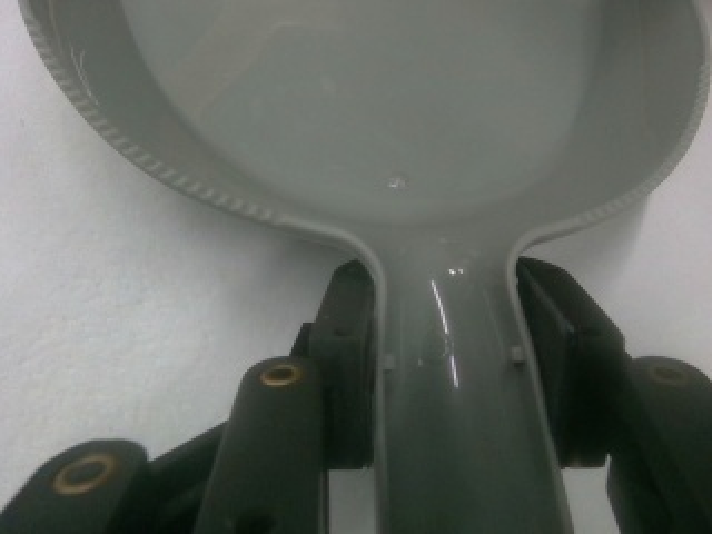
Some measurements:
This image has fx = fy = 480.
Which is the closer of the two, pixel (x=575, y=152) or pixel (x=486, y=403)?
Pixel (x=486, y=403)

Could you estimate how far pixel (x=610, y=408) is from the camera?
6.6 centimetres

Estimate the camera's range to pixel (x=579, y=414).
7.1 centimetres

